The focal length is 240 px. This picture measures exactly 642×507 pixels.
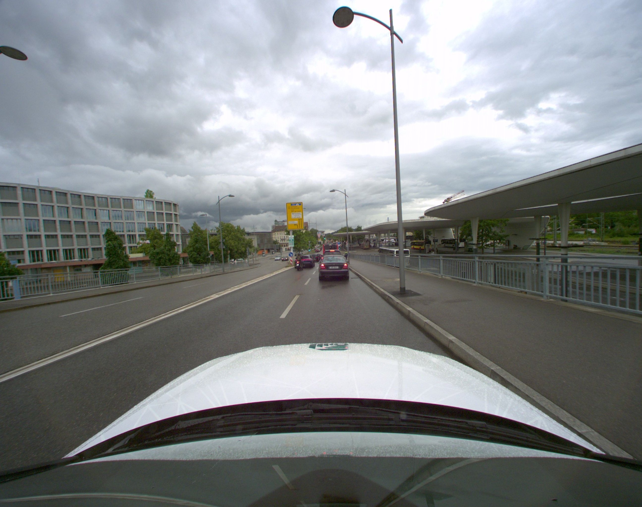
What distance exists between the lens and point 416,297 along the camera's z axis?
263 inches

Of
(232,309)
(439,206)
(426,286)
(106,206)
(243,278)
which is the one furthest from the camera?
(106,206)

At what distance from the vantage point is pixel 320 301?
7471mm

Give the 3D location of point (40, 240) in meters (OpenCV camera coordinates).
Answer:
(-68.71, -2.70, 57.91)

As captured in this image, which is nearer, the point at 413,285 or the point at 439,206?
the point at 413,285

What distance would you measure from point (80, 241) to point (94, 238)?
10.7 feet

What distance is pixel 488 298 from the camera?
5831 millimetres

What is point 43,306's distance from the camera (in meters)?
8.82

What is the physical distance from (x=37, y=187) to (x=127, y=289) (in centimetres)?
7550

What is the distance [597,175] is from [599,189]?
2.07 m

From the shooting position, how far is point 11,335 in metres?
5.21

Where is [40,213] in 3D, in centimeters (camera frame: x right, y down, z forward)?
(-6859, -927, 5786)

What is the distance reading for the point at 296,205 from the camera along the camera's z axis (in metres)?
33.0

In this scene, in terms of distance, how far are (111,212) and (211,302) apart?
8763 centimetres

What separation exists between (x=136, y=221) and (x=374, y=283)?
8996cm

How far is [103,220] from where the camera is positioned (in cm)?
6970

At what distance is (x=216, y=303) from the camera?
758 centimetres

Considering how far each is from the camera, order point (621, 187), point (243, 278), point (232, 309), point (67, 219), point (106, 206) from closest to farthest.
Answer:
point (232, 309), point (621, 187), point (243, 278), point (67, 219), point (106, 206)

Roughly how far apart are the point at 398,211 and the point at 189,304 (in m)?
7.23

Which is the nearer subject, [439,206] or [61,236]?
[439,206]

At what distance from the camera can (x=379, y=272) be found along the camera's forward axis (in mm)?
14583

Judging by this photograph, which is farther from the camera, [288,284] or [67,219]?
[67,219]

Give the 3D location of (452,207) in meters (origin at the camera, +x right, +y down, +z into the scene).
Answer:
(10.53, -3.65, 19.92)
